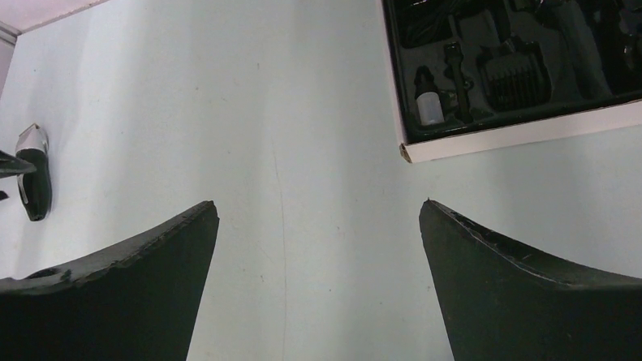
Along the gripper's pointing direction, the white box seen at (638, 113) lies ahead of the fingertips by 0.130 m.
Aligning the TCP with the white box seen at (638, 113) requires a shift to the right.
